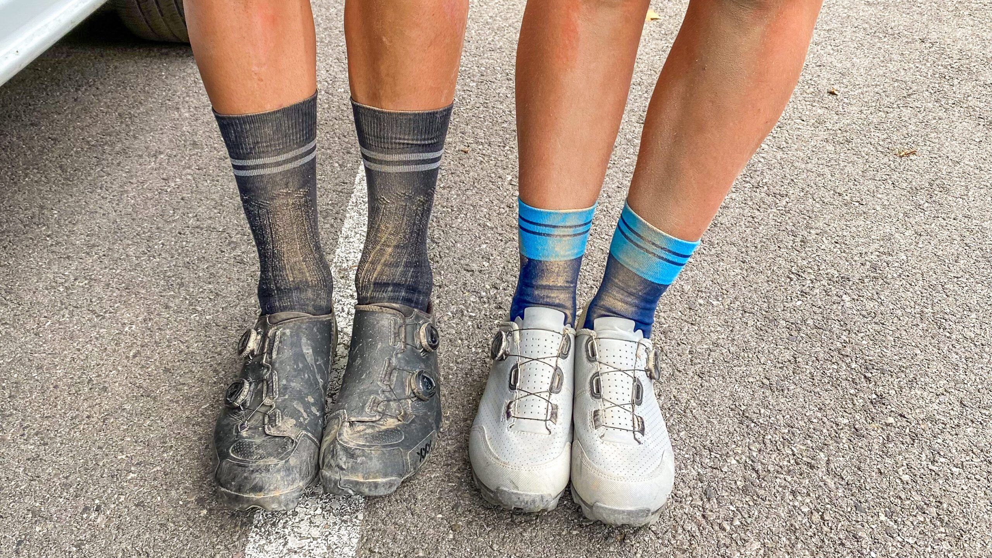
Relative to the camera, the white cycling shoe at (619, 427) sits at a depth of 818 mm.
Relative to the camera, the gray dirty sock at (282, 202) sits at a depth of 818 mm.
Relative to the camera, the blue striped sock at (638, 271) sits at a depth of 849 mm.
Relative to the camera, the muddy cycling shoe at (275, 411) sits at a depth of 810 mm.
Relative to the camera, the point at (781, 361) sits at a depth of 997 mm.
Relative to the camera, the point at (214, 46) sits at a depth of 747 mm.
